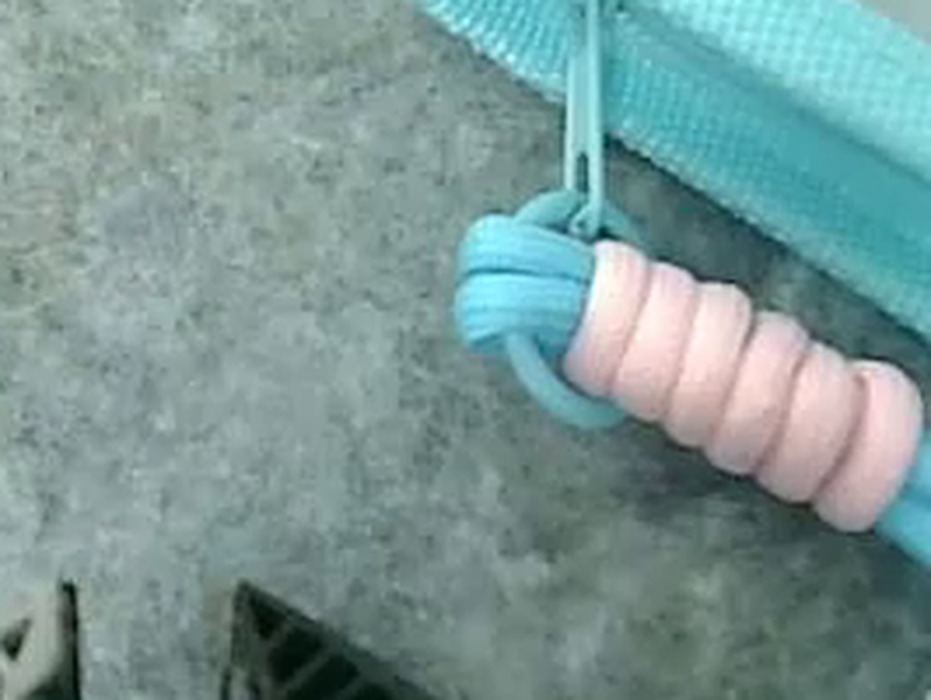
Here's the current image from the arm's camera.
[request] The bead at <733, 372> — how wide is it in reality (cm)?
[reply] 1.4
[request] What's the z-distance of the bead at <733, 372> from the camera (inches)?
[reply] 5.5
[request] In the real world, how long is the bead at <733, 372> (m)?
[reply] 0.032
